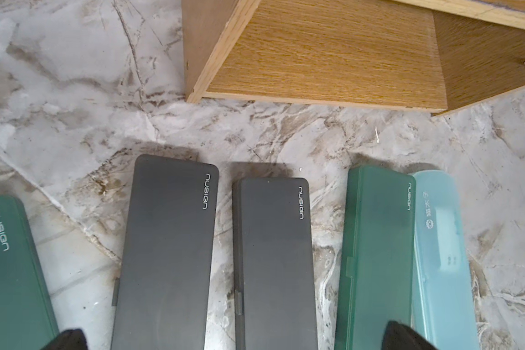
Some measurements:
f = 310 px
sideways move needed to align with the green case at pixel (379, 213)?
Right: 5.7 inches
How much does the wrist need to advance for the fingertips to be even with the green case at pixel (379, 213)?
7.6 inches
